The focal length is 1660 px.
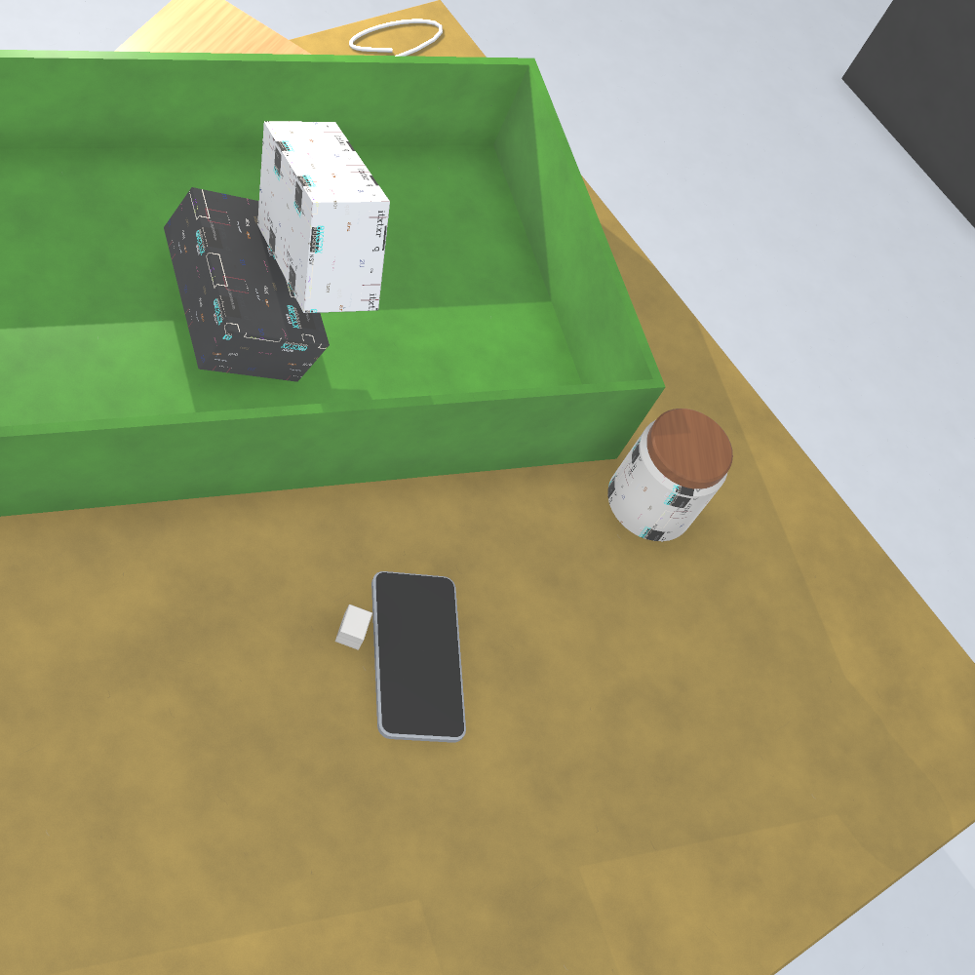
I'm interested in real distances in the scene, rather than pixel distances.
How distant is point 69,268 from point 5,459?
0.280 metres

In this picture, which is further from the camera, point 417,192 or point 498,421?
point 417,192

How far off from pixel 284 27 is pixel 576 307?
58.21 inches

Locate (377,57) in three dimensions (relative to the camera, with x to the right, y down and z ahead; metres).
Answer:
(-0.105, -0.413, 1.591)

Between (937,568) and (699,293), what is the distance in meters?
0.610

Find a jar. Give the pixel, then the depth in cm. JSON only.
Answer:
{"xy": [670, 475], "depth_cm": 145.6}

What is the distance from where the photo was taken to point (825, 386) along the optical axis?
2.814 m

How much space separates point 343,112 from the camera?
5.364ft

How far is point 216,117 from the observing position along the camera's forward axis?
159.0cm

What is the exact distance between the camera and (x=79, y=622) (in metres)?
1.321

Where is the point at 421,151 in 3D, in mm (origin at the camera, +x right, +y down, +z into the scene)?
(-68, -346, 1708)

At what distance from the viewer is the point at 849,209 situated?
3.075 metres

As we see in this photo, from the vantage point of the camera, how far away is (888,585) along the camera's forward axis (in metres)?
1.597

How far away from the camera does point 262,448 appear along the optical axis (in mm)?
1373

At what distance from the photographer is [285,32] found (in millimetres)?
2866

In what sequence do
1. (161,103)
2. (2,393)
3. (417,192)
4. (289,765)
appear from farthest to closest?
(417,192) → (161,103) → (2,393) → (289,765)

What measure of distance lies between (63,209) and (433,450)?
415 millimetres

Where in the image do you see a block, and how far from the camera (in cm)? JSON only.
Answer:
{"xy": [353, 627], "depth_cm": 137.1}

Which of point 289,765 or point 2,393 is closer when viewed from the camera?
point 289,765
